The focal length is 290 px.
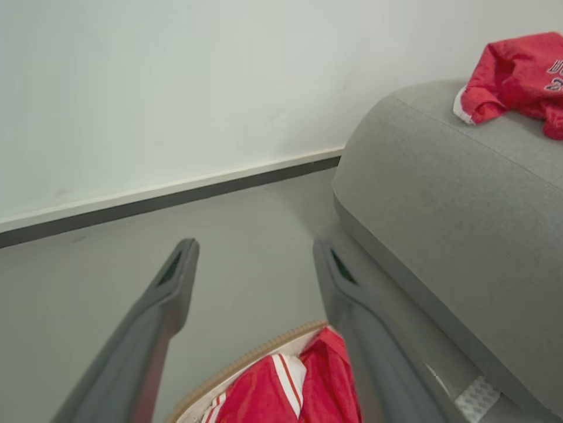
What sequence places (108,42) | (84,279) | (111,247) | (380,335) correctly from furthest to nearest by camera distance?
(111,247), (84,279), (108,42), (380,335)

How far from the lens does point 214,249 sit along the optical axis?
607mm

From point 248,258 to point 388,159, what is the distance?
329 mm

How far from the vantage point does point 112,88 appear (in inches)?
18.07

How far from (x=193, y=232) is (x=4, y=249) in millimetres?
383

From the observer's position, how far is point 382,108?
0.528 meters

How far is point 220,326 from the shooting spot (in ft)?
1.587

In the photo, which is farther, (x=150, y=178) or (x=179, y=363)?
(x=150, y=178)

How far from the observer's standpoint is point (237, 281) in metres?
0.559

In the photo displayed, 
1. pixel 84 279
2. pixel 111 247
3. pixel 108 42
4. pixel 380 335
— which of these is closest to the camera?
pixel 380 335

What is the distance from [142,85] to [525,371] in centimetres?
72.9

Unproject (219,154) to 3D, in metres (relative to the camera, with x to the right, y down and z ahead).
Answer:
(-0.146, -0.133, 0.665)

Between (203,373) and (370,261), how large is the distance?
0.419 meters

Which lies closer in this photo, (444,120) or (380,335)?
(380,335)

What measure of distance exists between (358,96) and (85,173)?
0.682 meters

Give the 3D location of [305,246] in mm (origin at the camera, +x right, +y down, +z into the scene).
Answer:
(56, 81, 663)

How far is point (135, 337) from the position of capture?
0.062 m

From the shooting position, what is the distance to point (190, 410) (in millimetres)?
278

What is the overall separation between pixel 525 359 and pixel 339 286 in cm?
47.3

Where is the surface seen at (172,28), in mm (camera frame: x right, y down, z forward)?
(-178, -301, 458)

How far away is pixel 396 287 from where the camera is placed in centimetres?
61.5

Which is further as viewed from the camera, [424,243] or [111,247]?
[111,247]

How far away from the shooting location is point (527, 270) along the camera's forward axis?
14.64 inches
